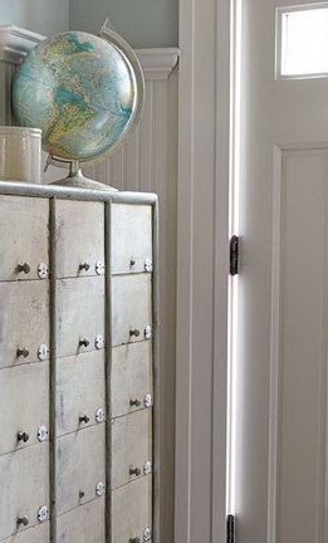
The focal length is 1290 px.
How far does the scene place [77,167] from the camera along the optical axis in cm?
379

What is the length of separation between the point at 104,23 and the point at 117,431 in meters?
1.39

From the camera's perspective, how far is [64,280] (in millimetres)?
3332

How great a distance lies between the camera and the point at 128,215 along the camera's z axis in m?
3.77

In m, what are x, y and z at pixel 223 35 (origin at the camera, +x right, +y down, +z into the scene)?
(0.19, -0.76, 4.24)

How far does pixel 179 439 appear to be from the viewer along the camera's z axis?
4311 millimetres

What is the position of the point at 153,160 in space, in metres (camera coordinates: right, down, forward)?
(-0.03, -0.37, 4.38)

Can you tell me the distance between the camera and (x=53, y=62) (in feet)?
12.4

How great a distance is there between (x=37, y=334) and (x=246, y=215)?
4.22 feet

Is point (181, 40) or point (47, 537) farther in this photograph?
point (181, 40)

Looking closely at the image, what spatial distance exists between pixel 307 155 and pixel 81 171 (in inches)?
28.5

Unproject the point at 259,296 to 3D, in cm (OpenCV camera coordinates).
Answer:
(31, 8, 424)

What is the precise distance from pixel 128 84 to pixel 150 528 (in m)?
1.34

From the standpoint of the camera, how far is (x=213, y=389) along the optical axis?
14.0ft

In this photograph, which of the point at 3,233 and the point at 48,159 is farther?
the point at 48,159

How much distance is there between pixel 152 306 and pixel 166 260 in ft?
1.36

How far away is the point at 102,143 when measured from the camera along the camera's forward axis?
3.80 meters

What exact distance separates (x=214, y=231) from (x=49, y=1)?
0.93m

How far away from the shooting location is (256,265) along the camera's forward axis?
424 cm

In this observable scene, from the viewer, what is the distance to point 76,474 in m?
3.41
